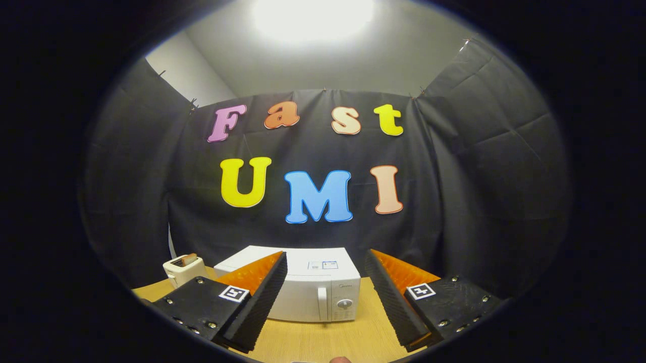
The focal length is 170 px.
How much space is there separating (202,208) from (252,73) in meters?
2.24

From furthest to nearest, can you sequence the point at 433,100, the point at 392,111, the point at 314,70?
the point at 314,70, the point at 392,111, the point at 433,100

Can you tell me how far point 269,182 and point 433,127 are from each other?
1037 mm

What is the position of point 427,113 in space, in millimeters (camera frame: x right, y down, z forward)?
(652, -564, 834)

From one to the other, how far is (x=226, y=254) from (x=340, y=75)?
2519 mm

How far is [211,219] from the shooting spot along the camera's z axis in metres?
0.76

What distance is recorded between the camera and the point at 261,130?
35.74 inches

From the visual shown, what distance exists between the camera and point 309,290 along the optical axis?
0.32 metres

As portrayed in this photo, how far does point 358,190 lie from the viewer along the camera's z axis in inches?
33.67

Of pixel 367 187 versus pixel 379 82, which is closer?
pixel 367 187

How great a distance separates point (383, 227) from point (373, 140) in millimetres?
568

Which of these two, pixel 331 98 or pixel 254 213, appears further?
pixel 331 98

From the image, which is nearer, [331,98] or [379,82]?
[331,98]

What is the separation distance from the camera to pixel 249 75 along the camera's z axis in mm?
1661

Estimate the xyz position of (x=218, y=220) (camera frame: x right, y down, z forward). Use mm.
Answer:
(-613, 210, 768)

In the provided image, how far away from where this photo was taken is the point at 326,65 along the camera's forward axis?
158.2 cm

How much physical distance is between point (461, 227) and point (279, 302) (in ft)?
2.61

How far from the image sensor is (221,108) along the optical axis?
91.7 cm

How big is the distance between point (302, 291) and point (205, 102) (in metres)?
2.27

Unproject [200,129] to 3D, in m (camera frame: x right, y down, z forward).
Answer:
(-0.939, -0.495, 0.867)

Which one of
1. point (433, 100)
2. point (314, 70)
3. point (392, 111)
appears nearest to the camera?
point (433, 100)

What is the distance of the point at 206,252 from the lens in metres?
0.71

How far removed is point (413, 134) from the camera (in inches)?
35.33
